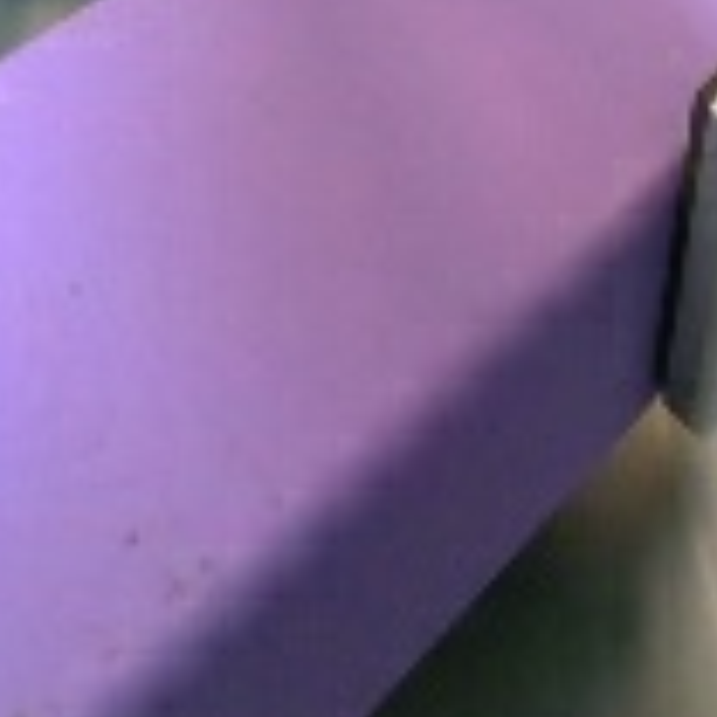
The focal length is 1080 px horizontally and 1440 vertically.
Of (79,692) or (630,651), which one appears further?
(630,651)

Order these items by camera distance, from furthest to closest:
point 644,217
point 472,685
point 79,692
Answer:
point 472,685 → point 644,217 → point 79,692

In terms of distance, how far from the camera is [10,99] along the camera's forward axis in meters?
0.131

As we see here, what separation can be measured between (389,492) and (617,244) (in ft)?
0.115

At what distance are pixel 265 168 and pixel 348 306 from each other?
18 millimetres

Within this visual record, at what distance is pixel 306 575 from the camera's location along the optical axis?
0.105 metres

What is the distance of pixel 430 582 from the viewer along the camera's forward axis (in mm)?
125

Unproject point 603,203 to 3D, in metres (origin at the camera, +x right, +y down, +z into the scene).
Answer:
(0.028, -0.013, 0.121)

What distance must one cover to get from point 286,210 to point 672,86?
0.160 ft

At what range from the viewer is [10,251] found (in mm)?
120

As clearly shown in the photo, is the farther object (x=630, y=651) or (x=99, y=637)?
(x=630, y=651)

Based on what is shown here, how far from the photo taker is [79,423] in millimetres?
109

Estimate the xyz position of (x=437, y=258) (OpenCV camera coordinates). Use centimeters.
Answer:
(0.9, -0.8, 11.8)

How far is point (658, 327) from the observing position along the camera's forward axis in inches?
5.49

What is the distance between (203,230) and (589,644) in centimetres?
6.7

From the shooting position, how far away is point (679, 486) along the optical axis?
0.156 m

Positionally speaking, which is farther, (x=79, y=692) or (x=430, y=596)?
(x=430, y=596)

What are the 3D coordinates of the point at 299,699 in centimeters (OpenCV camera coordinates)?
(-0.6, 2.7, 11.6)

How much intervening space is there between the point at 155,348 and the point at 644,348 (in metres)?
0.063

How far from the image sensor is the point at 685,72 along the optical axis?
0.131m

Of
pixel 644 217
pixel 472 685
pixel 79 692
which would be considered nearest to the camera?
pixel 79 692

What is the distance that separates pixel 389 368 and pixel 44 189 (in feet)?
0.141

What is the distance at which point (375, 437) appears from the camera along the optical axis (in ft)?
0.354
